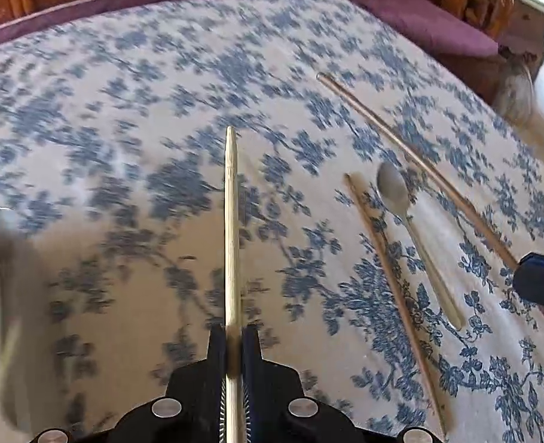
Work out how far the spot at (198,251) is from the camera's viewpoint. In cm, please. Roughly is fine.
Roughly 24 centimetres.
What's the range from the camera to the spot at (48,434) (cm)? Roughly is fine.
About 6 centimetres.
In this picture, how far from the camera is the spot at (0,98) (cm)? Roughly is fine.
Depth: 35 centimetres.
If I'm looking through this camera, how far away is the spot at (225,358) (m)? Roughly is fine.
About 0.11 metres.
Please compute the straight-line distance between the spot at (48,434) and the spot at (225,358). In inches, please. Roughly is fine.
It comes to 2 inches.
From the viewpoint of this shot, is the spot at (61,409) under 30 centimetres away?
yes
